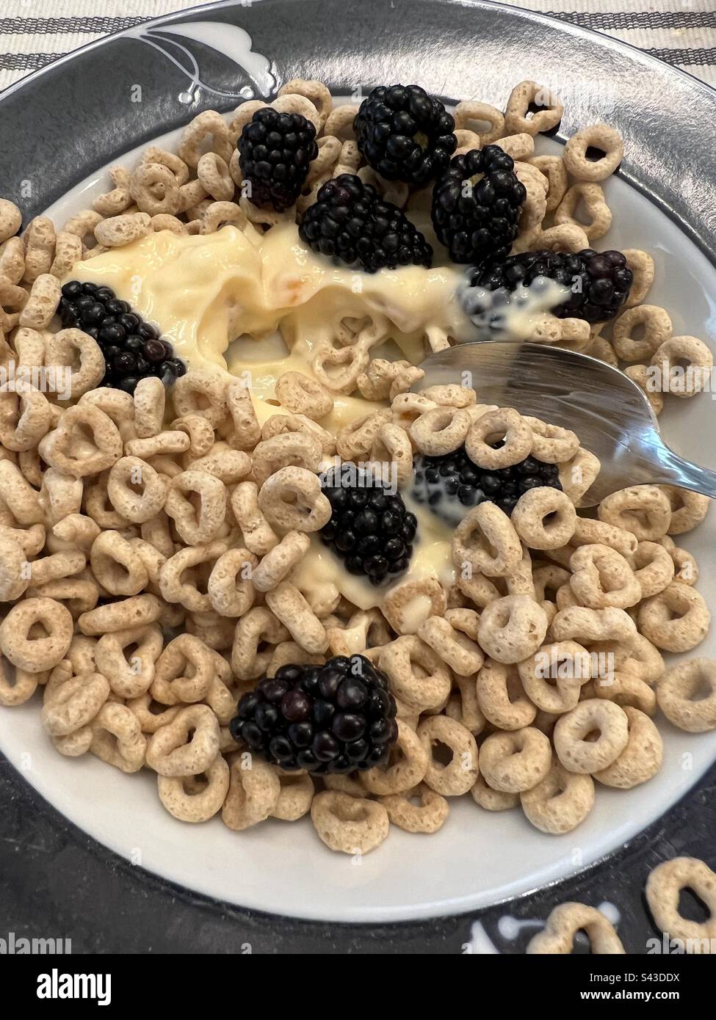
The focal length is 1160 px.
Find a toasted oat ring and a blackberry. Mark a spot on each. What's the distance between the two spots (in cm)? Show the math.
Toasted oat ring: pixel (569, 929), depth ≈ 18.2 cm
Blackberry: pixel (321, 716), depth ≈ 19.0 cm
Offset across the image ≈ 5.0 cm
Depth offset = 19.0 - 18.2 = 0.8 cm
Straight-line distance = √(offset across the image² + depth offset²) = √(5.0² + 0.8²) = 5.1 cm
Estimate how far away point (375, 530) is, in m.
0.21
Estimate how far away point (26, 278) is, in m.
0.23
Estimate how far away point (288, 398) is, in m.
0.24
